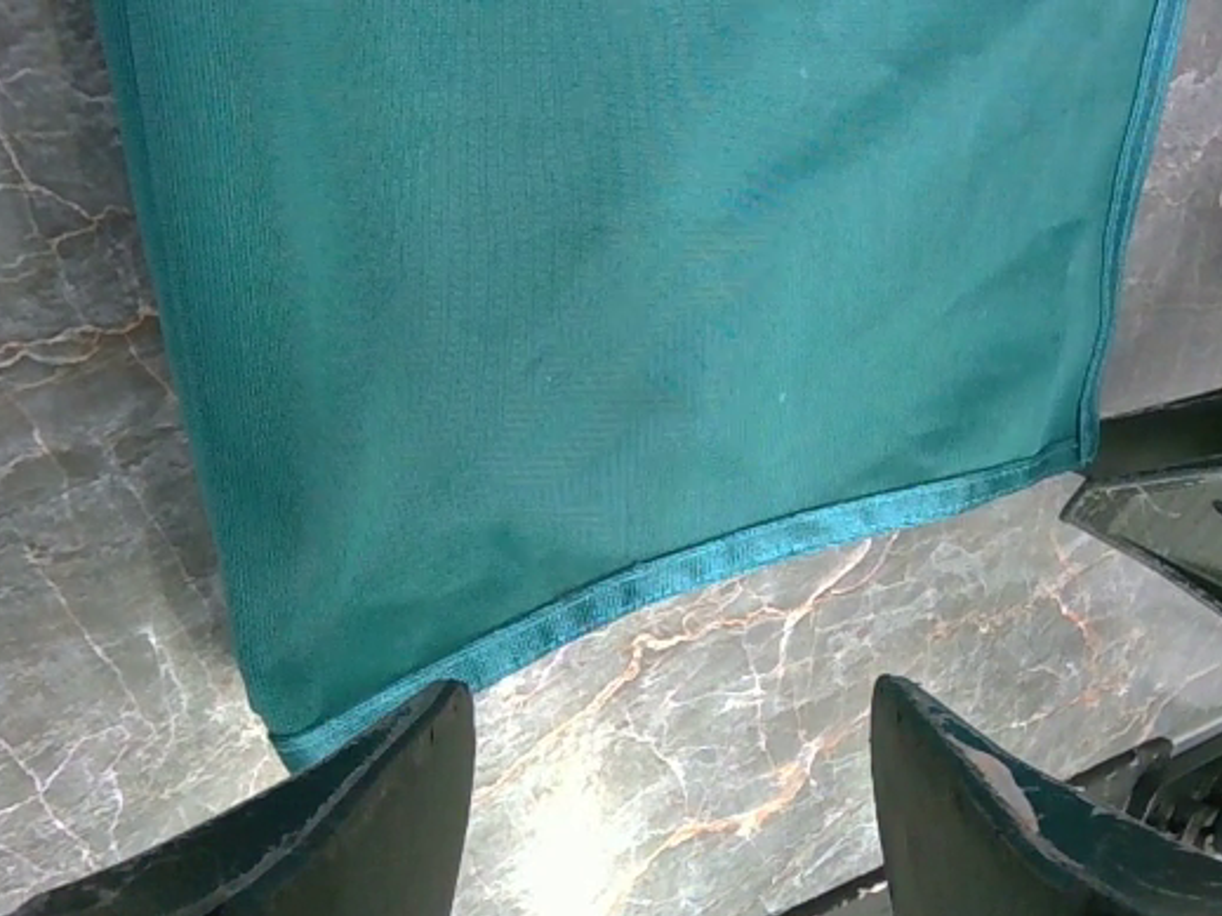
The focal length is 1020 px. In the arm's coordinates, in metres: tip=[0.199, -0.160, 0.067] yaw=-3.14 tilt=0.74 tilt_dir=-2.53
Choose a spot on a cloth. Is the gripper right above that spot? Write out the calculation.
Cloth: pixel (632, 271)
Where the gripper would land: (489, 558)
Error right in the image ~ 0.035 m
Error up in the image ~ 0.047 m
Image right, in the arm's axes = (cos(yaw), sin(yaw)) = (cos(-3.14), sin(-3.14)) = (-1.000, -0.002)
Image up, in the arm's axes = (-sin(yaw), cos(yaw)) = (0.002, -1.000)
Move = error right * image right + error up * image up = 0.035 * (-1.000, -0.002) + 0.047 * (0.002, -1.000) = (-0.035, -0.047) m
Target = tip + move = (0.199, -0.160) + (-0.035, -0.047) = (0.164, -0.207) m
Length of the move = sqrt((-0.035)**2 + (-0.047)**2) = 0.059 m
Lined up (within 0.02 m)? 0.059 >= 0.02, so no
